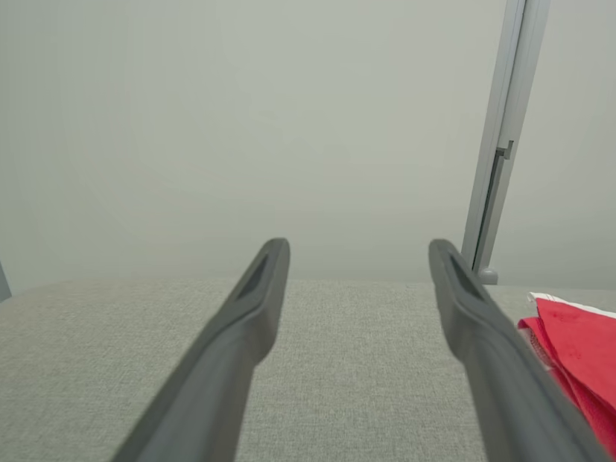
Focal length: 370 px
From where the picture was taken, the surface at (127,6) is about 0.62 meters away.
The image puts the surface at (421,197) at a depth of 0.67 meters.
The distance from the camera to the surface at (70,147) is 0.74 meters.
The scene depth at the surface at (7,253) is 0.86 meters.
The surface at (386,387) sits 0.28 meters from the camera.
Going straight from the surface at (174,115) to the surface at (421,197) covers 0.47 meters.
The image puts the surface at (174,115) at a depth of 0.68 meters.
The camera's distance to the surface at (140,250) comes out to 0.81 meters.
